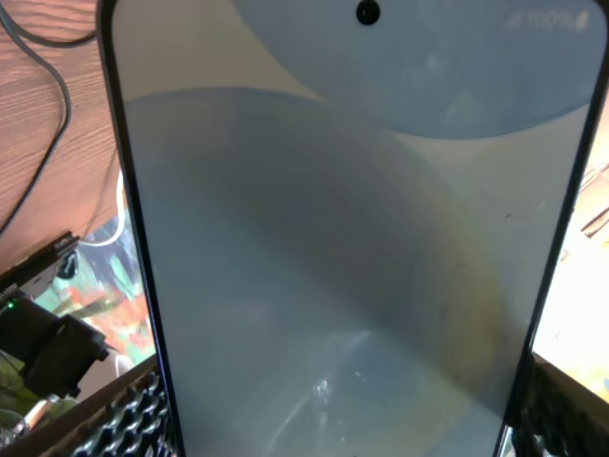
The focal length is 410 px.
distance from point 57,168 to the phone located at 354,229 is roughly fifty-two centimetres
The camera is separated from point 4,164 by forty centimetres.
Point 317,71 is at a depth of six centimetres.
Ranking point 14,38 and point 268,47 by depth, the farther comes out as point 14,38.
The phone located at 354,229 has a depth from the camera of seven centimetres.
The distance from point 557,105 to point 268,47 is four centimetres.
